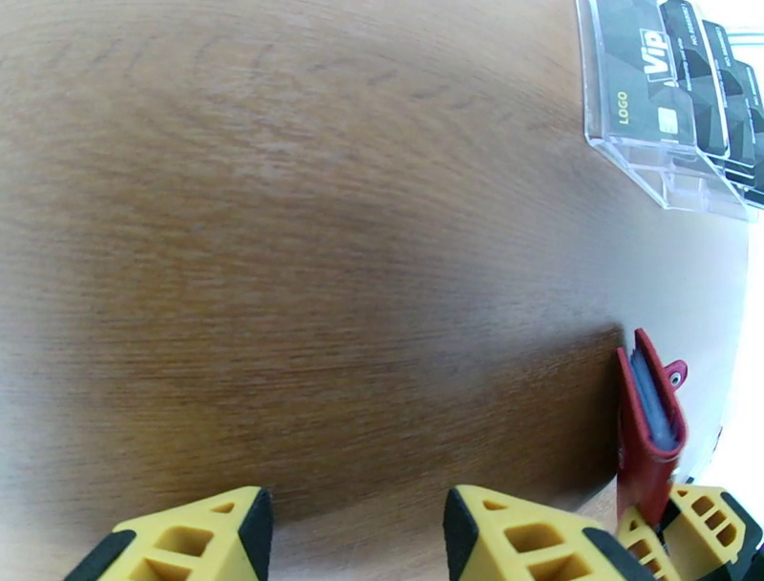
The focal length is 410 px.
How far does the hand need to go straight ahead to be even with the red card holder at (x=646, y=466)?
About 1.4 centimeters
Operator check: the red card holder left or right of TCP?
Right
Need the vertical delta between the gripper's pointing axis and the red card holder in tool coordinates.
Down 2.6 centimeters
